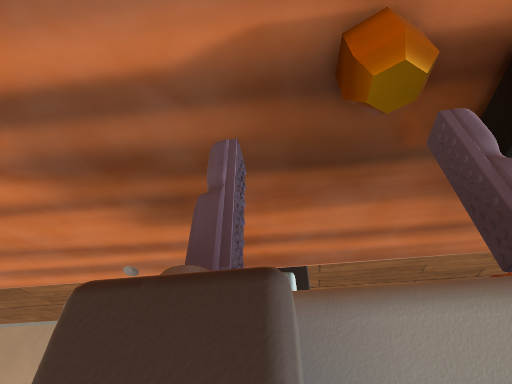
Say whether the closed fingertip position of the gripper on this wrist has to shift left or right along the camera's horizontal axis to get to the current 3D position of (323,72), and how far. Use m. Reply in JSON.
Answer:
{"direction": "right", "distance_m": 0.041}

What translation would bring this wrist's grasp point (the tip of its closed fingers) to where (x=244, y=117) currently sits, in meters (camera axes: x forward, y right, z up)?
(0.056, -0.002, 0.029)

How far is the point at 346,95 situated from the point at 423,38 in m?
0.04

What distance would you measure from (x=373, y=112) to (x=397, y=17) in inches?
1.57

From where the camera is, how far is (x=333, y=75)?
0.505ft

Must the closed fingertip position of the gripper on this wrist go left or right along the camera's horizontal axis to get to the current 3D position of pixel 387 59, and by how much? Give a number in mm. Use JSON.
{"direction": "right", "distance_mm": 59}

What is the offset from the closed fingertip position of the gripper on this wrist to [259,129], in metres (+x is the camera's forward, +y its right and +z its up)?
(0.063, 0.007, 0.023)

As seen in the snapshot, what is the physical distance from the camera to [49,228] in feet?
0.87

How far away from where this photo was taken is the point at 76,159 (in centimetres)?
20.0

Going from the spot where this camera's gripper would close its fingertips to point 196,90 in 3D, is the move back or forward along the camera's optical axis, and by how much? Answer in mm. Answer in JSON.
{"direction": "forward", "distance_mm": 43}

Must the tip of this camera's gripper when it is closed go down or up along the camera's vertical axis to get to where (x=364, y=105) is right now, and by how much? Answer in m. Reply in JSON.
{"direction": "up", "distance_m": 0.025}

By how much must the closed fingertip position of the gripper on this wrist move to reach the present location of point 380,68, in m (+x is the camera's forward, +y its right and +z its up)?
(0.001, 0.056, 0.035)

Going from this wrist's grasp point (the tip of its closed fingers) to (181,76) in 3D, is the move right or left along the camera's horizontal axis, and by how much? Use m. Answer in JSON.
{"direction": "left", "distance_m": 0.035}

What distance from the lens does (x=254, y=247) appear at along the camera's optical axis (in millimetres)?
295

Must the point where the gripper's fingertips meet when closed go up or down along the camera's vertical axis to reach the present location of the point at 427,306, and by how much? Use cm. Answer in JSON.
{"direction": "down", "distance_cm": 3.6}

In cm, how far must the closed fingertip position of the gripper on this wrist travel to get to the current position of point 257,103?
6.1

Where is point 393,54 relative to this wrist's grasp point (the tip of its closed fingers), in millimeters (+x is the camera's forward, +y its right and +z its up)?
(-1, 61, 39)

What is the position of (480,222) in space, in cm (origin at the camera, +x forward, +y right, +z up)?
(8.7, 6.8, -0.9)

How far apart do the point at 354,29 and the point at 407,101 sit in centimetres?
4.2

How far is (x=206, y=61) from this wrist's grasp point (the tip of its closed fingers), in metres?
0.06
